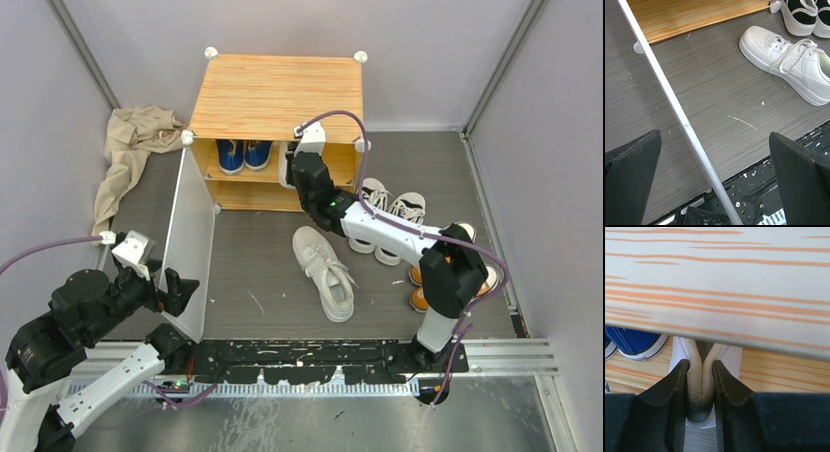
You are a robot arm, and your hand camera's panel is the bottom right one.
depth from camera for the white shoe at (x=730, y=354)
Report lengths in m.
0.153 m
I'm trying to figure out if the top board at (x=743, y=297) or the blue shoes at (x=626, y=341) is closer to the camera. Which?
the top board
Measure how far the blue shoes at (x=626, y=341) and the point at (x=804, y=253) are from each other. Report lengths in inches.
7.7 in
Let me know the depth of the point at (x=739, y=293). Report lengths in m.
0.071 m
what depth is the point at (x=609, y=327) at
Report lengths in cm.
18.8 cm
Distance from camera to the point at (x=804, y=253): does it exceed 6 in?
nope
